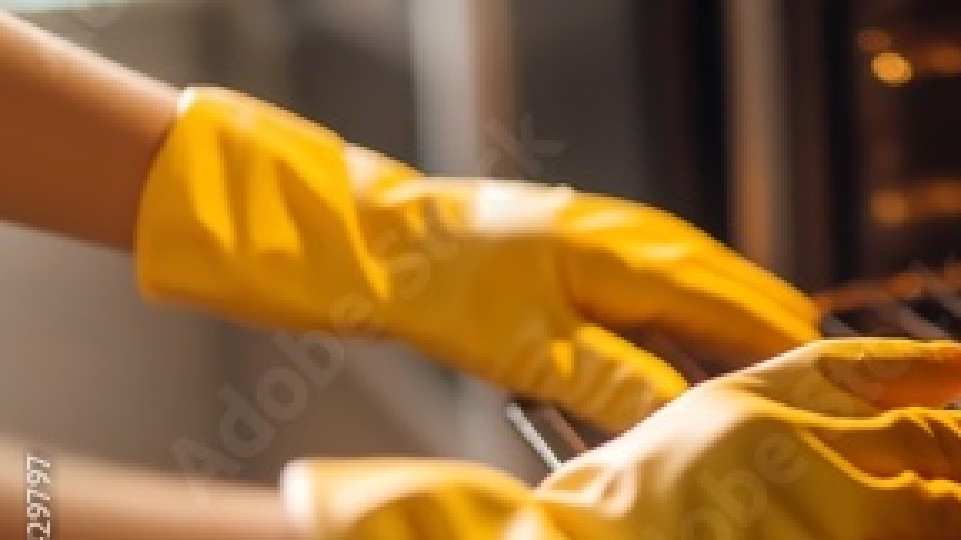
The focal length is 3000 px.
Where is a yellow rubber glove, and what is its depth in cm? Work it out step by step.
Pixel: (448, 261)
Edge pixels: (148, 188), (815, 335)
Span in pixels = sqrt((815 - 148)^2 + (335 - 188)^2) = 683 px
Actual span: about 25.0 cm
Depth = focal length * actual span / span in pixels = 3000 * 25.0 / 683 = 109.8 cm
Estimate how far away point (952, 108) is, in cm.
122.0
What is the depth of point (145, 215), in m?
1.08
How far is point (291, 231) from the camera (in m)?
1.09
